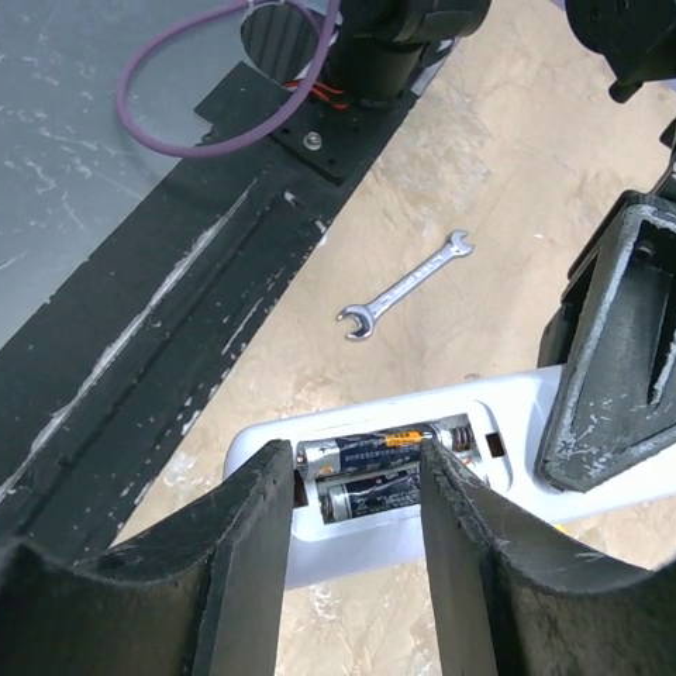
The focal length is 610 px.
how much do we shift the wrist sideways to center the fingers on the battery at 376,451 right: 0.5 centimeters
